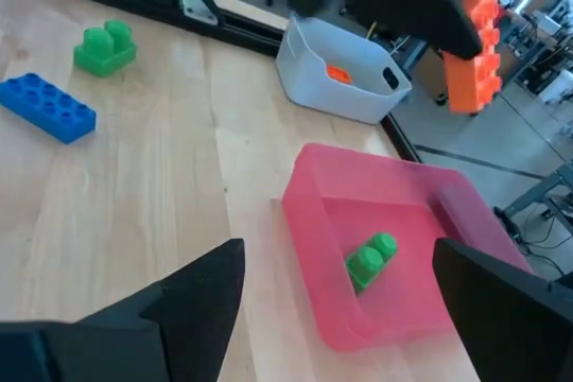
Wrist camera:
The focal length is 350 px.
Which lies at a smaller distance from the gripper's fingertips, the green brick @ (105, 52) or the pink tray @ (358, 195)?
the pink tray
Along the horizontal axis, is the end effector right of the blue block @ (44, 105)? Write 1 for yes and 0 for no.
1
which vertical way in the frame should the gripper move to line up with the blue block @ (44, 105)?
up
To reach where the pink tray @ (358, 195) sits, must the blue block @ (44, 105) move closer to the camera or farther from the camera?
farther
